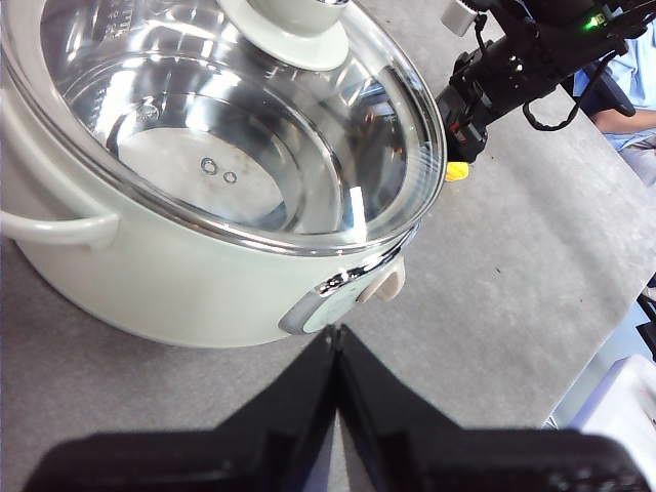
pixel (22, 124)/pixel (550, 410) closer to camera: pixel (22, 124)
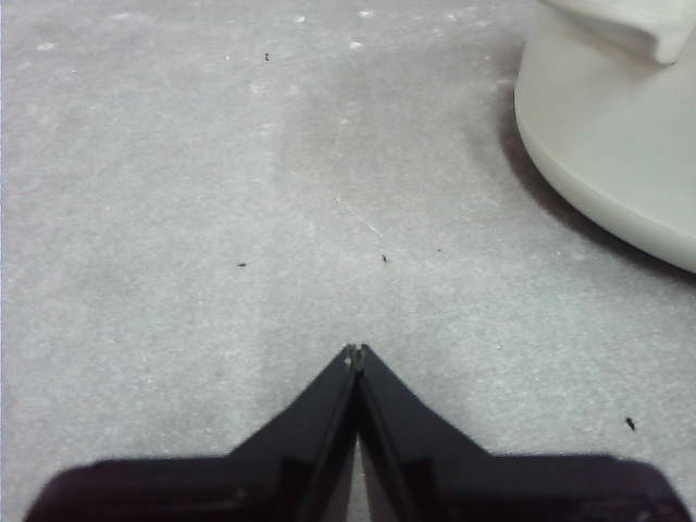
pixel (307, 108)/pixel (310, 406) closer to camera: pixel (310, 406)
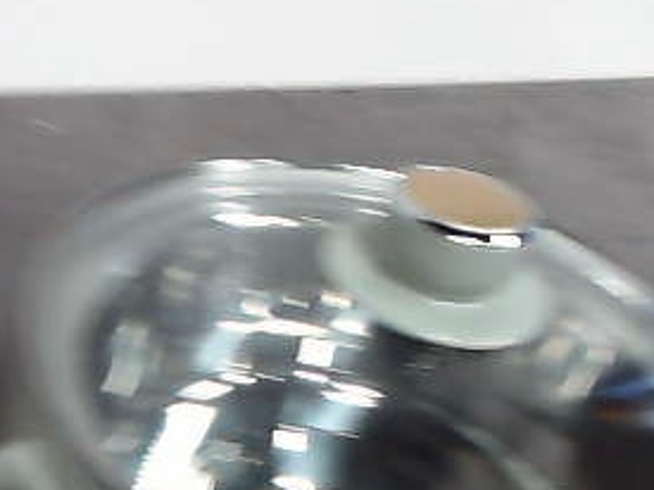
pixel (212, 129)/pixel (22, 198) closer to camera: pixel (22, 198)
